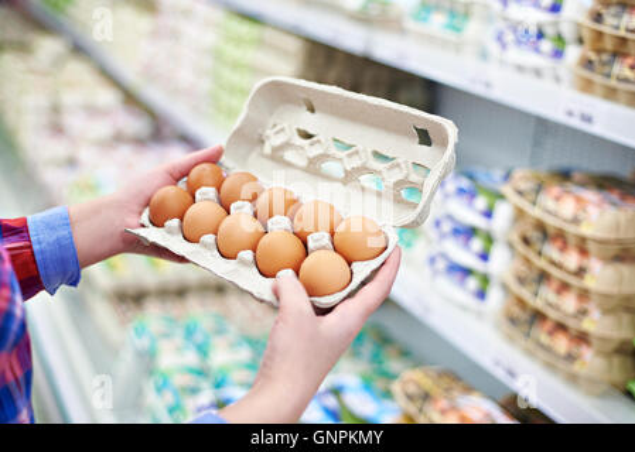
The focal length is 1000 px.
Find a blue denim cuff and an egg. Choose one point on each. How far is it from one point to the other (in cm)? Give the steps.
Blue denim cuff: at (54, 249), depth ~ 92.8 cm
Egg: at (359, 239), depth ~ 83.8 cm
Gap in the image plane ~ 28.1 cm
Depth gap = 92.8 - 83.8 = 9.0 cm
Total distance = sqrt(gap in the image plane**2 + depth gap**2) = sqrt(28.1**2 + 9.0**2) = 29.5 cm
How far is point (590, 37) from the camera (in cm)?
97.3
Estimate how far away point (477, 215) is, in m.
1.145
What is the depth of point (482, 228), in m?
1.141
